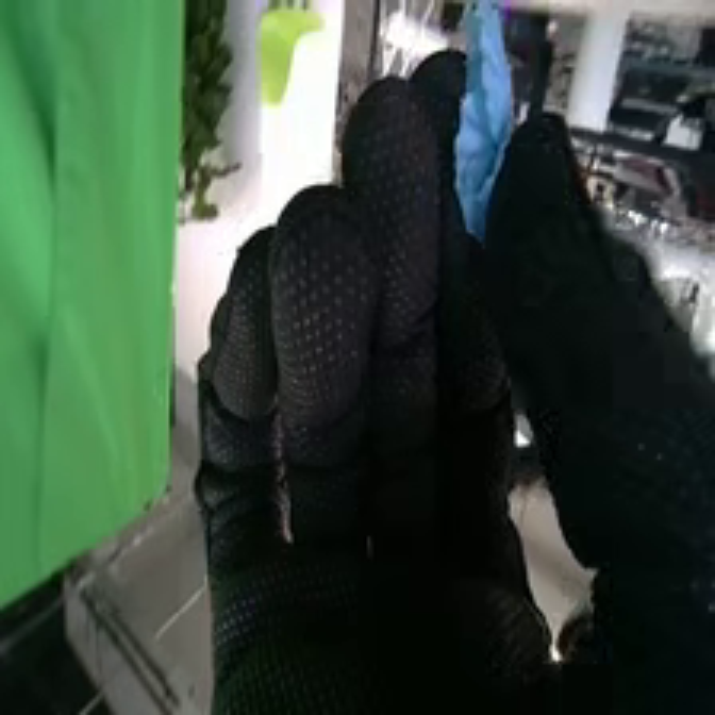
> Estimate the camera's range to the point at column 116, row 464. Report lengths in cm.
Approx. 131.2 cm
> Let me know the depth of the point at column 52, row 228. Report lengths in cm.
Approx. 100.5 cm
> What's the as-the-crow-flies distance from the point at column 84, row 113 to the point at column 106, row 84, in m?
Approx. 0.078 m
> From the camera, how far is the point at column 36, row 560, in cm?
Approx. 115.8 cm
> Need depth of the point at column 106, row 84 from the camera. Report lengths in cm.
Approx. 104.3 cm
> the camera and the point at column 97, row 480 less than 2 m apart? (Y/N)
Y
